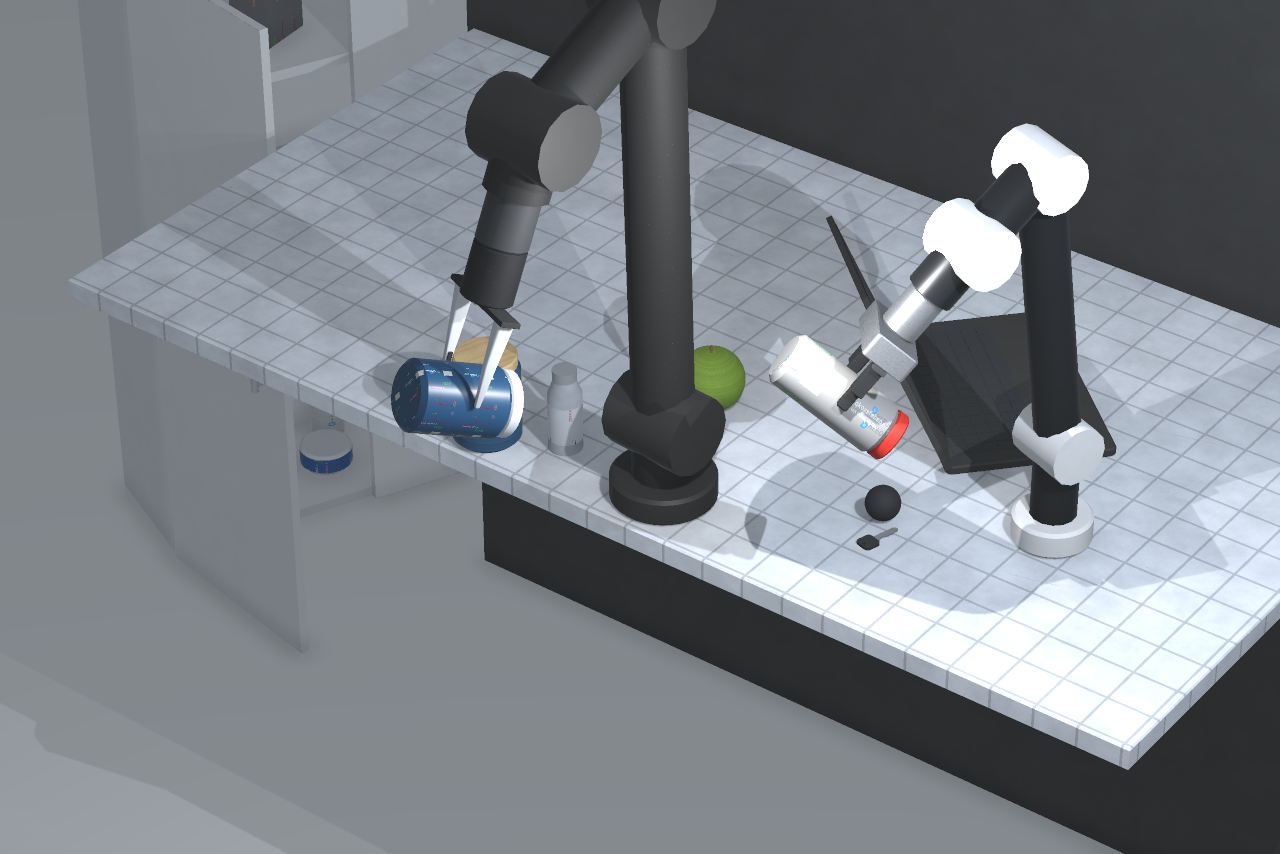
<question>need distance the key seen at x=874, y=540 to the bottle seen at x=565, y=411
Reply in plain English.</question>
<answer>The 3D distance between the key seen at x=874, y=540 and the bottle seen at x=565, y=411 comes to 40 centimeters.</answer>
<question>Compute the norm of the vector from the ball seen at x=882, y=502 to the jar seen at x=452, y=400. Reply in plain English.</question>
<answer>In the real scene, the ball seen at x=882, y=502 and the jar seen at x=452, y=400 are separated by 61 centimeters, point to point.</answer>
<question>Distance of the bottle seen at x=565, y=411 from the lens? Reply in plain English.</question>
<answer>In this image, the depth of the bottle seen at x=565, y=411 is roughly 455 centimeters.</answer>
